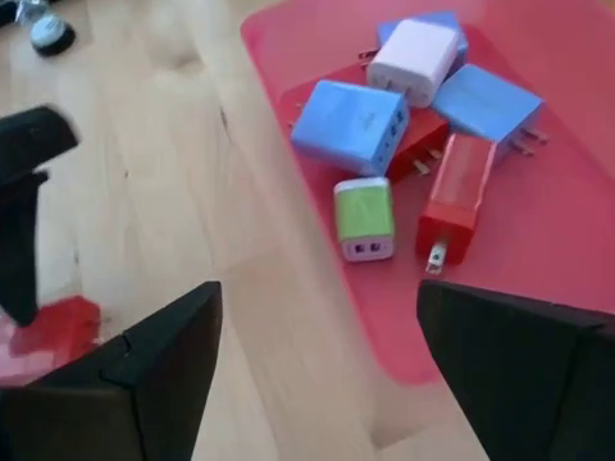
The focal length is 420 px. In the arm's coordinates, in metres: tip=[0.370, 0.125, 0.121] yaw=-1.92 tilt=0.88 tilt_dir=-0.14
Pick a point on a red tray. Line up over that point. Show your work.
Red tray: pixel (596, 219)
Going straight down, the gripper lands at: (366, 380)
Gap right in the picture ≈ 0.138 m
Gap up in the picture ≈ 0.084 m
Picture right, in the arm's axes = (cos(yaw), sin(yaw)) = (cos(-1.92), sin(-1.92)) = (-0.342, -0.940)
Picture up, in the arm's axes = (-sin(yaw), cos(yaw)) = (0.940, -0.342)
Move = gap right · picture right + gap up · picture up = 0.138 · (-0.342, -0.940) + 0.084 · (0.940, -0.342) = (0.032, -0.158) m
New position = tip + move = (0.370, 0.125) + (0.032, -0.158) = (0.402, -0.033) m
Length of the move = √(0.032² + (-0.158)²) = 0.161 m
Already lined up (within 0.02 m)? 0.161 ≥ 0.02, so no
